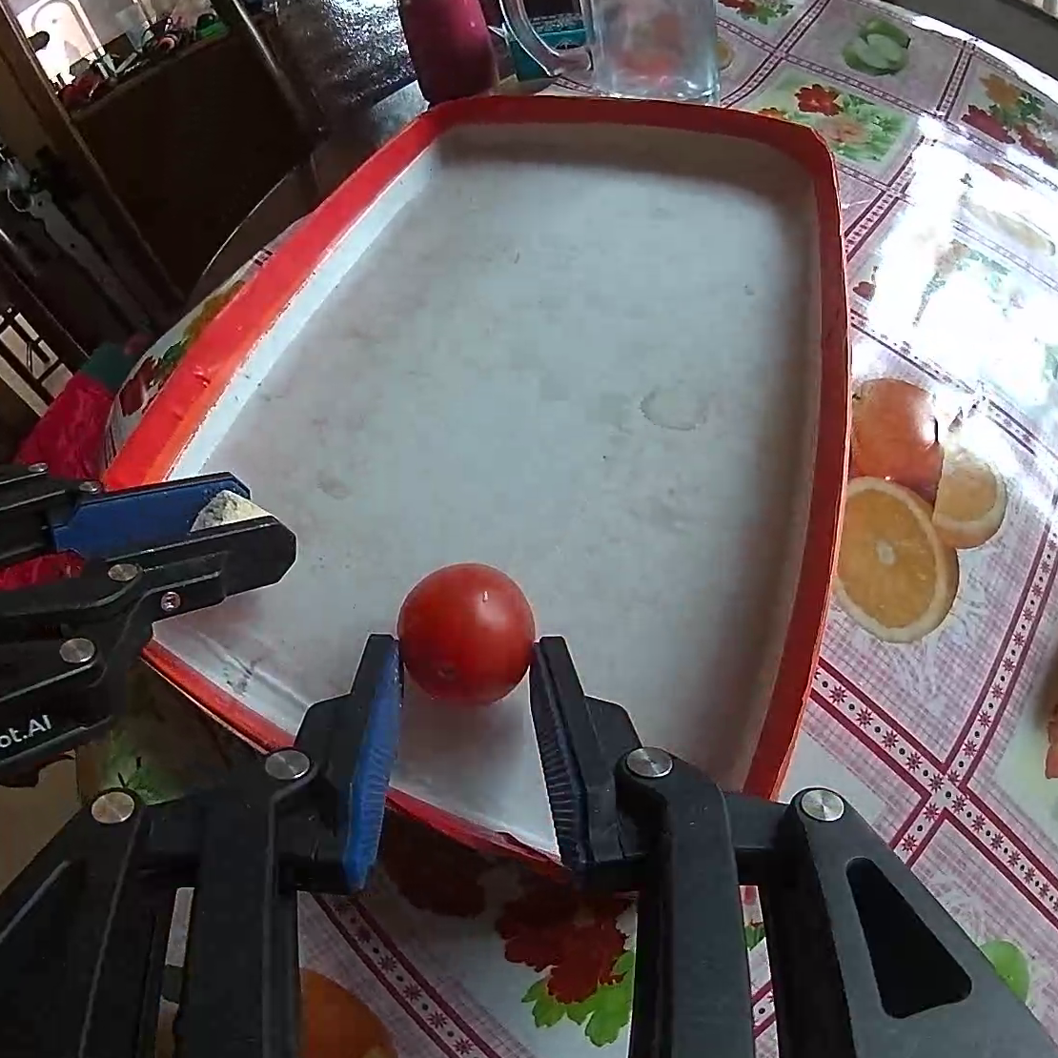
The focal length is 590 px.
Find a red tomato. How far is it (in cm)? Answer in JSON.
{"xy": [464, 626], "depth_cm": 11.4}
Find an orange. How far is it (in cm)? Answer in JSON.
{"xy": [899, 579], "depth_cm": 12.6}
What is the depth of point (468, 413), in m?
0.185
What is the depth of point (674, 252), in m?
0.206
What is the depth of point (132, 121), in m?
0.788
